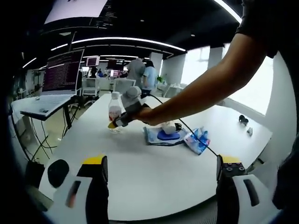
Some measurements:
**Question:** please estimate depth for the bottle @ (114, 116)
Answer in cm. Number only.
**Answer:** 36.6

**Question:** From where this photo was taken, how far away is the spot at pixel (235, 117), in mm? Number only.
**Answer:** 1061

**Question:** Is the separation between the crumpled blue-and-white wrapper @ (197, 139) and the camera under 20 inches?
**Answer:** Yep.

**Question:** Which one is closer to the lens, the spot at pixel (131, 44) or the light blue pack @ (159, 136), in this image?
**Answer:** light blue pack @ (159, 136)

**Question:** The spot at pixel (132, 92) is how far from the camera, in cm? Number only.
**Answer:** 29.9

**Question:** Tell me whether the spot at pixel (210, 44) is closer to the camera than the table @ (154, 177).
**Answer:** Nope.

